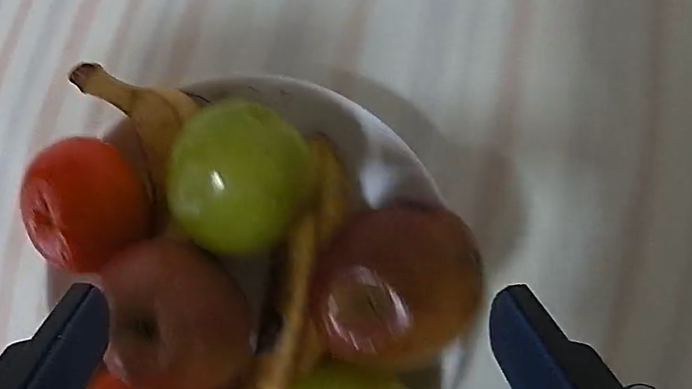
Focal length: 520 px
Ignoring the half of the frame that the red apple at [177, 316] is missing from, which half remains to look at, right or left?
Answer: left
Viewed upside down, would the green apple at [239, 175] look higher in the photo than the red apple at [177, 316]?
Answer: no
